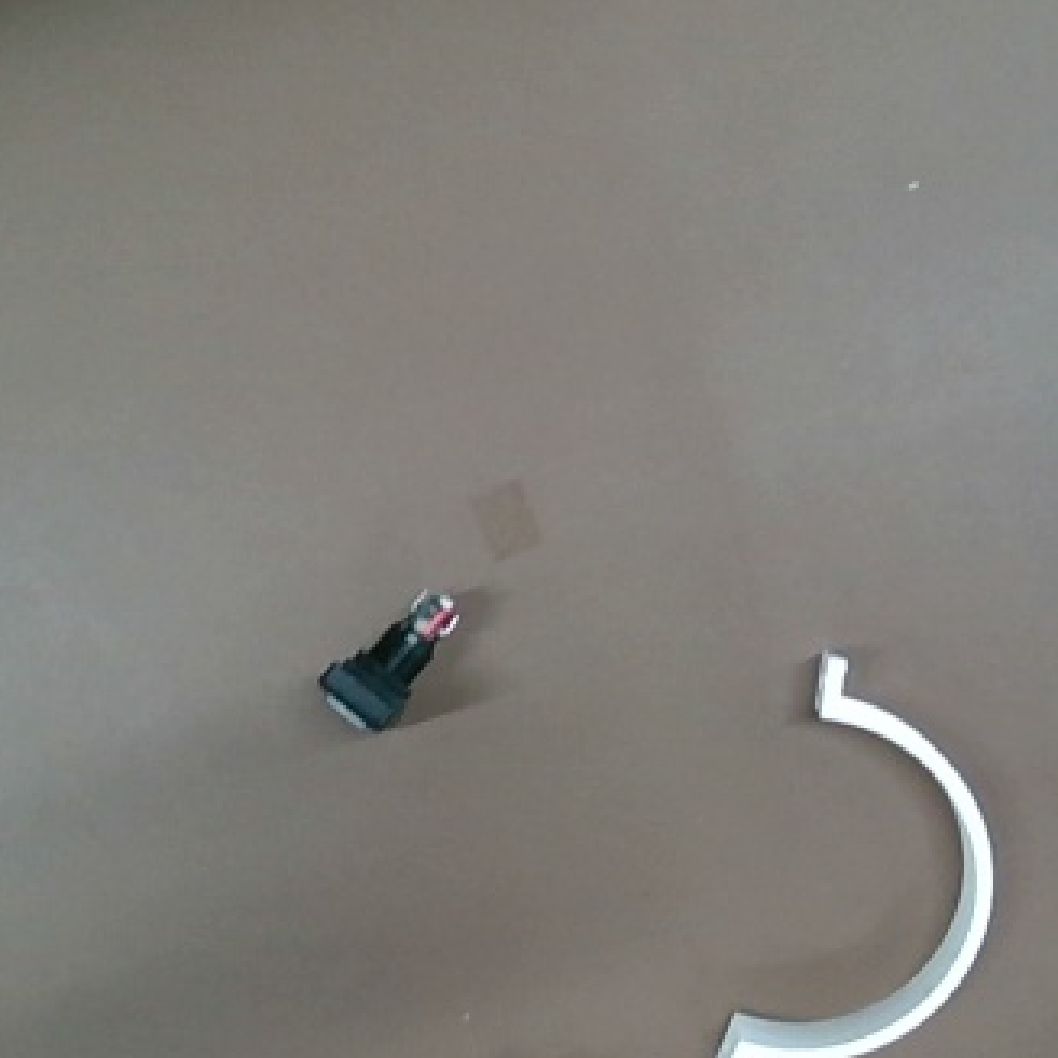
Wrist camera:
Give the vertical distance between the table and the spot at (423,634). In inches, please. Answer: 1.0 inches
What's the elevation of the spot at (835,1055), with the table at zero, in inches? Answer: 0.7 inches
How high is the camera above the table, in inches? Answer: 21.1 inches
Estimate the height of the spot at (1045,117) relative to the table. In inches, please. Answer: 0.0 inches
